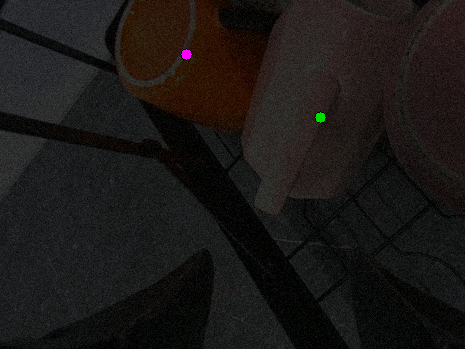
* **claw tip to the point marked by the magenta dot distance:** 14.4 centimeters
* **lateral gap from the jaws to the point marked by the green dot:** 1.9 centimeters right
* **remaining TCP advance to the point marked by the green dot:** 7.2 centimeters
